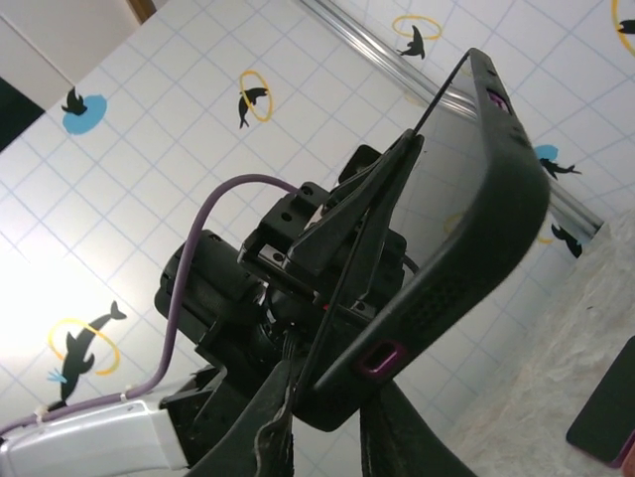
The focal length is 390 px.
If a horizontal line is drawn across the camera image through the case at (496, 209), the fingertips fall below it.
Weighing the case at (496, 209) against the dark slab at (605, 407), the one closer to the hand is the case.
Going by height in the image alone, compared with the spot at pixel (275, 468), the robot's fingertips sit higher.
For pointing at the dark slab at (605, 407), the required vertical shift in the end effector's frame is down.
